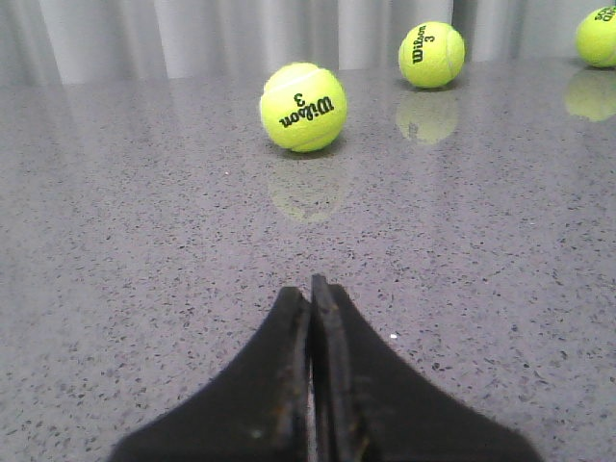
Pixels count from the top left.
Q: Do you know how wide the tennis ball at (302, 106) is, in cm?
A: 6.6 centimetres
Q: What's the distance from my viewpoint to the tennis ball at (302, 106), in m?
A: 0.342 metres
